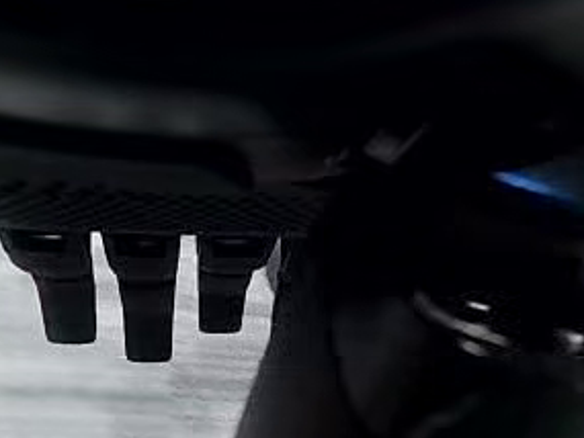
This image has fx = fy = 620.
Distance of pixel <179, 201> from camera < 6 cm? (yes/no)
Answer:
no
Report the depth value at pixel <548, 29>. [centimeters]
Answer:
6.0 cm
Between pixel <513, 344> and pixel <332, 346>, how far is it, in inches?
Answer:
0.6 in
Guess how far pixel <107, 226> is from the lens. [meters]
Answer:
0.087 m
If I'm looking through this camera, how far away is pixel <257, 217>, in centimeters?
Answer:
7.8 cm
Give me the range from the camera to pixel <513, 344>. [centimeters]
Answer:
5.2 cm
